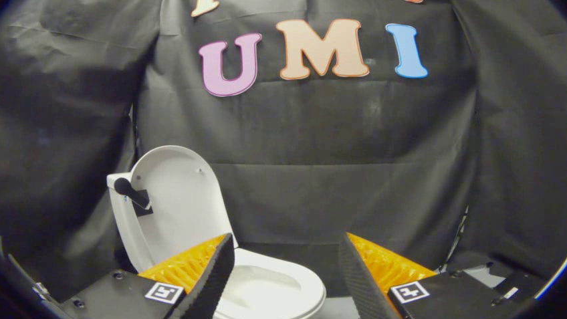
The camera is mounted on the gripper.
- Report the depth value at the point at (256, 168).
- 89.0 cm.
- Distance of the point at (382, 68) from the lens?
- 72.9 cm.
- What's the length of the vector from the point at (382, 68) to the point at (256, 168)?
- 69.0 cm.
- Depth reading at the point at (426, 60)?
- 68.9 cm.
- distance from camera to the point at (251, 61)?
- 81.4 cm.
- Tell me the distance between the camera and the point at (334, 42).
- 73.3 cm.
